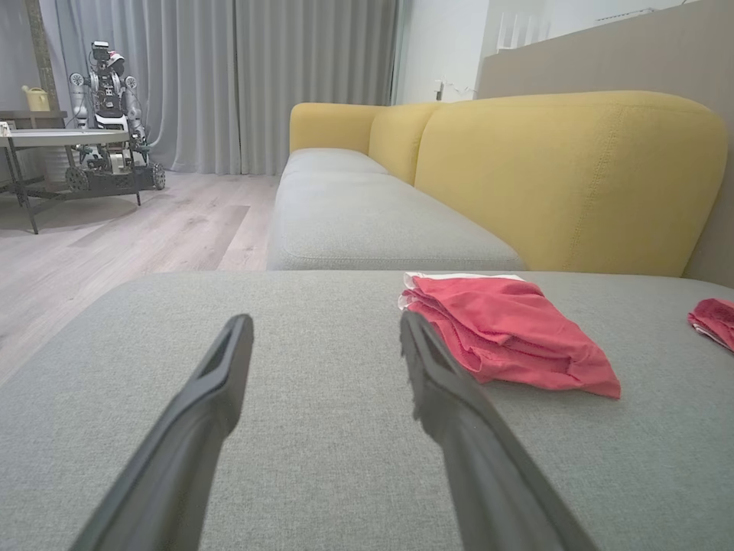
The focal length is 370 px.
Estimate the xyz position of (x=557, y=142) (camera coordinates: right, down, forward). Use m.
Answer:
(0.405, -0.283, 0.850)

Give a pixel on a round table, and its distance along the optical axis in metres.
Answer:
[40, 139], 1.610 metres

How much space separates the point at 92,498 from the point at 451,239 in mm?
777

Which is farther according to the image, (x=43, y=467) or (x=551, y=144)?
(x=551, y=144)

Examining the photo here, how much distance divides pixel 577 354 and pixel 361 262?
1.597ft

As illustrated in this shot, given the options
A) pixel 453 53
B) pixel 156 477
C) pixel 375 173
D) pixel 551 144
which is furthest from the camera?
pixel 453 53

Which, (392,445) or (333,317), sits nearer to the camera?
(392,445)

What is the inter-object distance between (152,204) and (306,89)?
80.04 inches

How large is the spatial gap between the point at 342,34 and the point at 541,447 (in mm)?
4040

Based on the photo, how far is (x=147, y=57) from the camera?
10.834ft

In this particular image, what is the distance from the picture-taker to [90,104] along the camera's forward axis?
2.384 meters

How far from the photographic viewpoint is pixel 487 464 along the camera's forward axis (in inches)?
2.49

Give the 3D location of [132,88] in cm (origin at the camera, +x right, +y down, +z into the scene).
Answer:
(-169.8, -137.0, 256.4)

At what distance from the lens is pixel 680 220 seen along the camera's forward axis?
800mm

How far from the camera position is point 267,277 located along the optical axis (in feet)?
1.776

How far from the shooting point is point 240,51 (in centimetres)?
342.5

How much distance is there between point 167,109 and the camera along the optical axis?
3.487 meters

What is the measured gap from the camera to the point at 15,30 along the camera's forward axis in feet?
8.132
